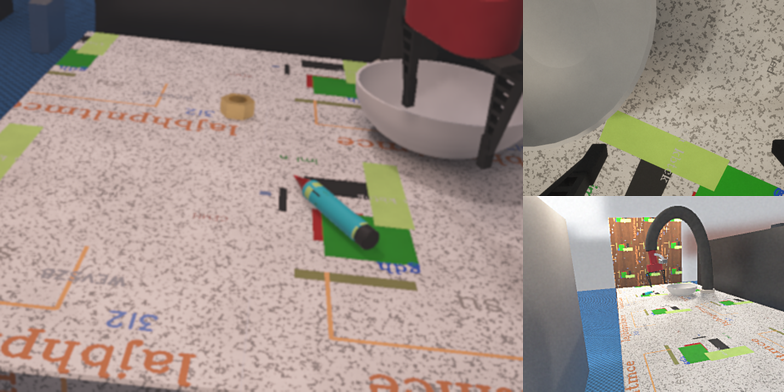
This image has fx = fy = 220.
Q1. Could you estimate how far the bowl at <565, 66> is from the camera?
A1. 8.0 inches

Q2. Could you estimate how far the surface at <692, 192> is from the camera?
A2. 8.2 inches

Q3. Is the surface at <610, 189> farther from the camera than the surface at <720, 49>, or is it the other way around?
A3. the surface at <610, 189>

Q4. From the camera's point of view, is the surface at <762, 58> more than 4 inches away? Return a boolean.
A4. true

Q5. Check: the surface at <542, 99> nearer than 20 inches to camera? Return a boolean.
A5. true

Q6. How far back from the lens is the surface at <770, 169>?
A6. 7.7 inches

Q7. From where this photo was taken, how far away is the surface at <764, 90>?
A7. 7.3 inches

